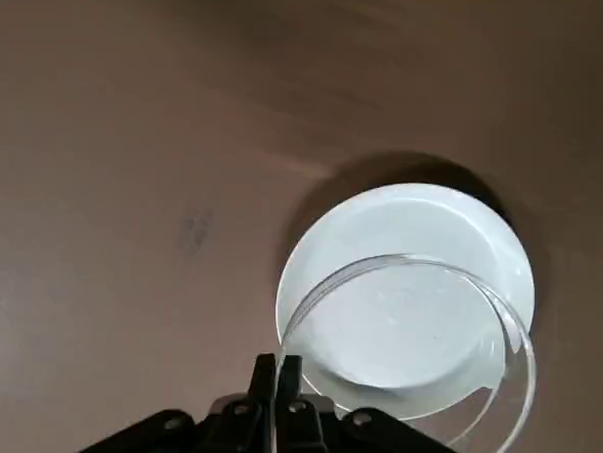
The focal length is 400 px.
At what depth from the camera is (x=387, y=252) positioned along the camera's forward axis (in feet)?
0.937

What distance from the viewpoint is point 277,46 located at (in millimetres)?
260

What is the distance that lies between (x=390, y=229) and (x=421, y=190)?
3.5cm

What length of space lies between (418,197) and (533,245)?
10.0cm

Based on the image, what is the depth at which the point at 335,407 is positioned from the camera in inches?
11.93

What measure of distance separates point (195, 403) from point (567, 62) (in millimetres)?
368

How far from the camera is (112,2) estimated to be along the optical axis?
0.253 m

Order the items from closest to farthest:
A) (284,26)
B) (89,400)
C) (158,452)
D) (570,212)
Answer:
(158,452) → (284,26) → (570,212) → (89,400)

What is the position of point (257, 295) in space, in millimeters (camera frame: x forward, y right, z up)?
(294, -33, -52)

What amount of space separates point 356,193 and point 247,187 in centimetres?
7.7

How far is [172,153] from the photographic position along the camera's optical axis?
10.75 inches

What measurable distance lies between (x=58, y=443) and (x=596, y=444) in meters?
0.446

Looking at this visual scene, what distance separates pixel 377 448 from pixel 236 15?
257mm

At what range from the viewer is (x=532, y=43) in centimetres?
26.2

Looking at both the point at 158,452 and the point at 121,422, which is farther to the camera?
the point at 121,422

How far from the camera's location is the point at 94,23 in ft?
0.838

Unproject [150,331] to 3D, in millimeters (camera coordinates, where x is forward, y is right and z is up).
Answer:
(299, -115, -80)

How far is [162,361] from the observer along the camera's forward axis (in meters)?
0.304

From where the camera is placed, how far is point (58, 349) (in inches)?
11.83

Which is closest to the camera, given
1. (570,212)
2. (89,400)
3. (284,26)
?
(284,26)

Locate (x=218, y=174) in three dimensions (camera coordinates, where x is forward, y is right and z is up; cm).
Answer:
(27.6, -5.8, 3.6)

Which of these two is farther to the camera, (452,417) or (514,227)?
(452,417)

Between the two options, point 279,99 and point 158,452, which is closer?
point 158,452
